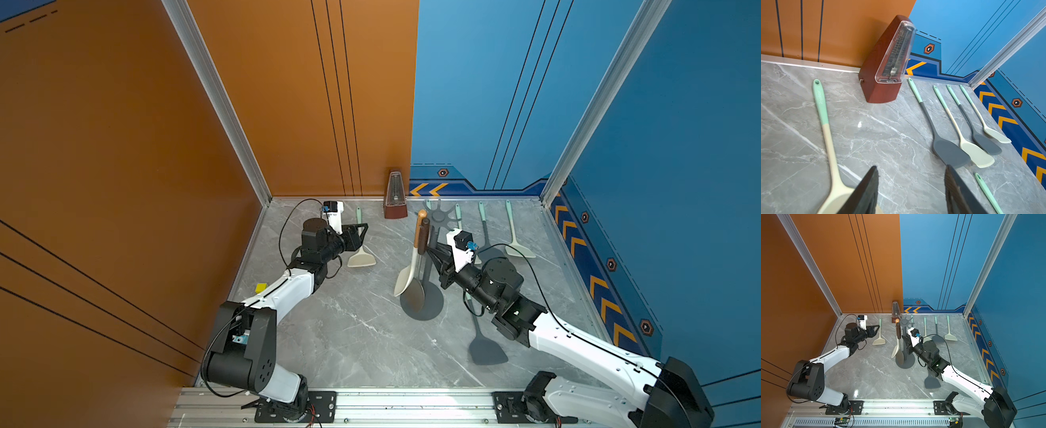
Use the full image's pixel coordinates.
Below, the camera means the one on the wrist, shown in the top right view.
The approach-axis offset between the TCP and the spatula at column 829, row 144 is 12 cm.
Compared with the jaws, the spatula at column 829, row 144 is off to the left.
